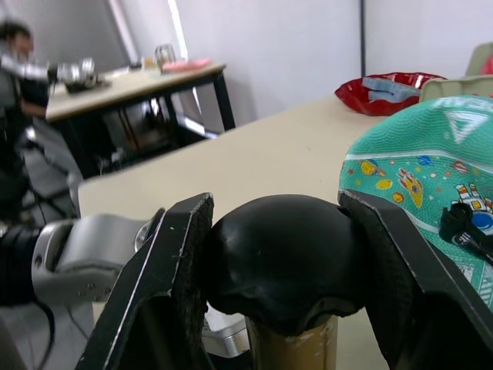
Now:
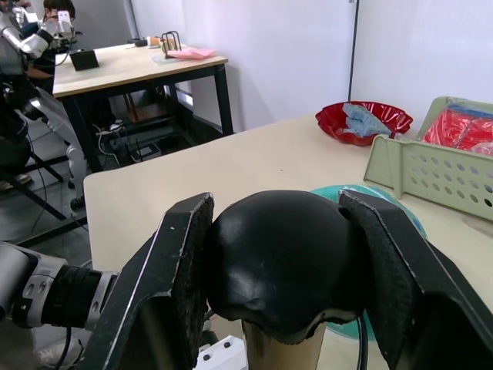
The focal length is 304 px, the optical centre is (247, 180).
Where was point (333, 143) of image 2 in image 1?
[360, 117]
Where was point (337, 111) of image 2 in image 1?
[357, 86]
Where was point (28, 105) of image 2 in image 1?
[23, 135]
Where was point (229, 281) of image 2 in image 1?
on the gripper
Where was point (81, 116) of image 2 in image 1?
[77, 137]
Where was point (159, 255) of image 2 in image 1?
on the gripper
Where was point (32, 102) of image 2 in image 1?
[27, 132]
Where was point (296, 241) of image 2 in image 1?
on the gripper
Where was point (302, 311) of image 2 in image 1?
on the gripper
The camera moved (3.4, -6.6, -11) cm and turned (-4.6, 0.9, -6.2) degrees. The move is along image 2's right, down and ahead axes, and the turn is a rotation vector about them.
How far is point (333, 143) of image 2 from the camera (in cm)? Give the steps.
Same point in image 1: (360, 117)
Lens distortion: small
With the camera's turn undone = (360, 117) rotated by (4.6, -0.9, 6.2) degrees = (364, 104)
Parallax in y = 104 - 143 = -39 px
Pixels from centre = 104 - 180 = -76 px
Depth = (focal length * move down - pixels from centre * move ahead) / parallax = (304 * (-6.6) - (-76) * (-11)) / (-39) = (-2006.4 - 836) / (-39) = -2842.4 / (-39) = 72.9 cm
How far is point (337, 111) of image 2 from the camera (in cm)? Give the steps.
Same point in image 1: (357, 86)
Lens distortion: small
With the camera's turn undone = (357, 86) rotated by (4.6, -0.9, 6.2) degrees = (366, 72)
Parallax in y = 72 - 111 = -39 px
Pixels from centre = 72 - 180 = -108 px
Depth = (focal length * move down - pixels from centre * move ahead) / parallax = (304 * (-6.6) - (-108) * (-11)) / (-39) = (-2006.4 - 1188) / (-39) = -3194.4 / (-39) = 81.9 cm
